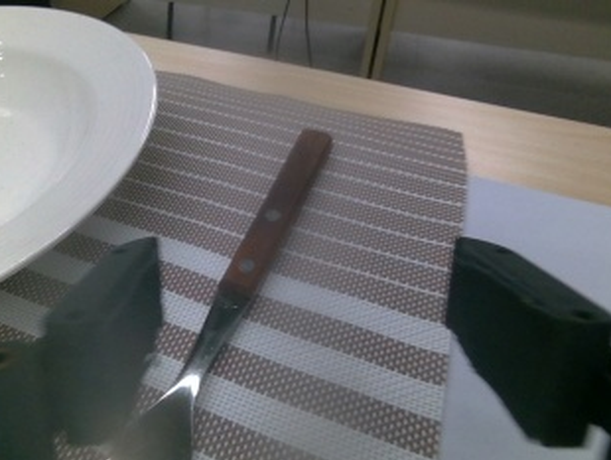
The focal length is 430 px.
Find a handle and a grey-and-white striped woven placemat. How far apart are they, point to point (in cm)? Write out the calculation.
Handle: pixel (278, 212), depth: about 17.2 cm
Grey-and-white striped woven placemat: pixel (322, 393), depth: about 13.3 cm
Difference across the image: about 6.0 cm
Depth difference = 17.2 - 13.3 = 3.9 cm
Total distance = sqrt(difference across the image^2 + depth difference^2) = sqrt(6.0^2 + 3.9^2) = 7.2 cm
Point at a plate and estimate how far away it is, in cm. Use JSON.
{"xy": [2, 93], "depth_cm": 22.0}
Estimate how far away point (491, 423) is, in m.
0.13
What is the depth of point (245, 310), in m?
0.15
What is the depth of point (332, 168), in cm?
20.1
